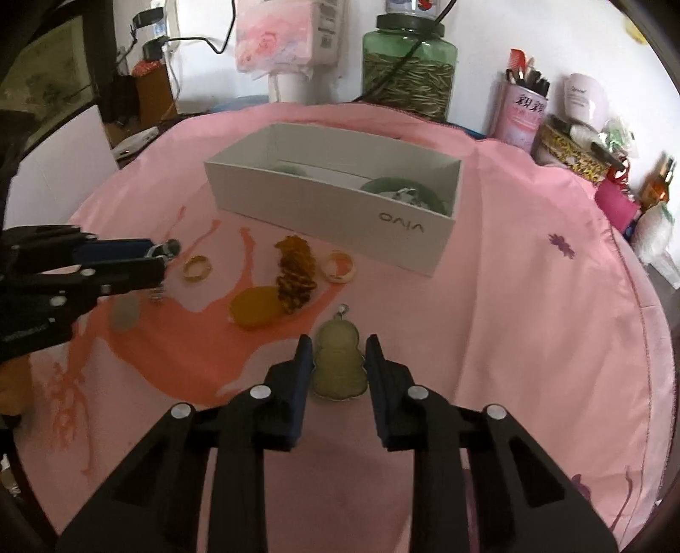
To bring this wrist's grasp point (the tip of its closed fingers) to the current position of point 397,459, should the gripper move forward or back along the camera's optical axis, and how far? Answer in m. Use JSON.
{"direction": "back", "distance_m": 0.034}

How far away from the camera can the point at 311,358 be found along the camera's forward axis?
0.365 feet

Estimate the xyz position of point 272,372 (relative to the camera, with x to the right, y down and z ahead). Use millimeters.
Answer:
(-24, 35, 91)

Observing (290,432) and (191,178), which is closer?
(290,432)

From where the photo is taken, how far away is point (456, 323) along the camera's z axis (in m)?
0.137

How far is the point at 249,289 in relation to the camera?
5.70 inches

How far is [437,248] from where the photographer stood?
0.462ft

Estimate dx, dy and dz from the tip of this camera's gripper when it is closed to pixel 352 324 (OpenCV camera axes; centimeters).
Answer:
(0.7, -1.3, 0.6)

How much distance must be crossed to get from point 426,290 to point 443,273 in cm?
2.0

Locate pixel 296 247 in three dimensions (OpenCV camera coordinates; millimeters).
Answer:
(-26, -20, 160)

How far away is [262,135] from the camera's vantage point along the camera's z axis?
218 mm

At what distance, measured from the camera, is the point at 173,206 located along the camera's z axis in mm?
217

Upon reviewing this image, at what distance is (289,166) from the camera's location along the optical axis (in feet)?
0.775

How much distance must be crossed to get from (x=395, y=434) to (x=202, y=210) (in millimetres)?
227

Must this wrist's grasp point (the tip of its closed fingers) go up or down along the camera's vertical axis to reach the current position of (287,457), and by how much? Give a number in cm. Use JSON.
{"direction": "down", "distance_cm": 4.3}

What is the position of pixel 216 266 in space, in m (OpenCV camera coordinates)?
(-0.083, -0.009, 0.167)

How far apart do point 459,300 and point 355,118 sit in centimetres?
23.4

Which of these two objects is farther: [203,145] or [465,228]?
[203,145]

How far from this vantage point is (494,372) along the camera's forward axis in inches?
4.62

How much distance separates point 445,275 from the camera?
6.27 inches

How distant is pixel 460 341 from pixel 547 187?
0.250 metres

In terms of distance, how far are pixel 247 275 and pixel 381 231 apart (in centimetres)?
8.8

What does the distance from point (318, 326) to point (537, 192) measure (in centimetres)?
29.6

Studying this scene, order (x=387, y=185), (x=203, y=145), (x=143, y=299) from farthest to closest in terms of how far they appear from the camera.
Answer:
1. (x=203, y=145)
2. (x=387, y=185)
3. (x=143, y=299)

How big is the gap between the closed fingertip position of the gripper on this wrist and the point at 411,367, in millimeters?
38

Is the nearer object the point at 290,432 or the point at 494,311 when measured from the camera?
the point at 290,432

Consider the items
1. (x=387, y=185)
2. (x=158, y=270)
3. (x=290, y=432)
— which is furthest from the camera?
(x=387, y=185)
